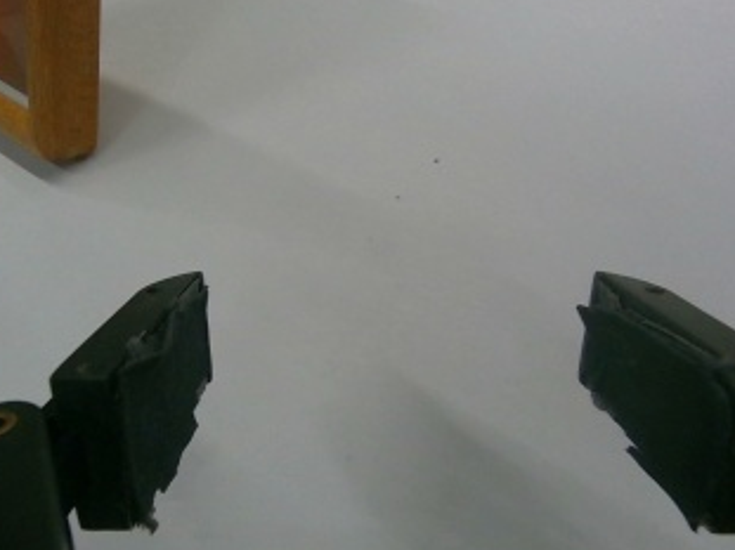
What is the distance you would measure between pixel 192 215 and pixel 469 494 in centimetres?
12.7

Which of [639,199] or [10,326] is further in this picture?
[639,199]

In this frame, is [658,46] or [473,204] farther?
[658,46]

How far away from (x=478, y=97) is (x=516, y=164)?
4.4 cm

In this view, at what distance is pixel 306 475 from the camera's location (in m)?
0.129

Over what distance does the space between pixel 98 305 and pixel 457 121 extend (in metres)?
0.154

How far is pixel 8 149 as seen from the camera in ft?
0.659

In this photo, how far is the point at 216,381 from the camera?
0.143m

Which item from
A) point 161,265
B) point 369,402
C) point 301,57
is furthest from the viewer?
point 301,57

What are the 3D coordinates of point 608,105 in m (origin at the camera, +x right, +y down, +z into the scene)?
(0.104, -0.074, 0.224)

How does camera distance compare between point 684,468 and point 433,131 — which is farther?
point 433,131

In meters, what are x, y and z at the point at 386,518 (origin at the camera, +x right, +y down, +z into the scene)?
(0.004, 0.059, 0.124)

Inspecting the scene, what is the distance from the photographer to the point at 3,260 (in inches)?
6.54

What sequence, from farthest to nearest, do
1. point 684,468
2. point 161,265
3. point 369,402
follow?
point 161,265
point 369,402
point 684,468

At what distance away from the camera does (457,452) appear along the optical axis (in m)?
0.134

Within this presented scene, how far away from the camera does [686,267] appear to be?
0.562 feet

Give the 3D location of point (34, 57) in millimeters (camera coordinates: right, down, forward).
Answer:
(-113, -74, 169)

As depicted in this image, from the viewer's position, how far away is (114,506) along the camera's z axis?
2.66 inches

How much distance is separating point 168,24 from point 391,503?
257 mm

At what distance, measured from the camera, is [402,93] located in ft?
0.746

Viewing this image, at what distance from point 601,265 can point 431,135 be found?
0.273ft

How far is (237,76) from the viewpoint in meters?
0.234

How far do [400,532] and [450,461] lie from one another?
2.1 centimetres
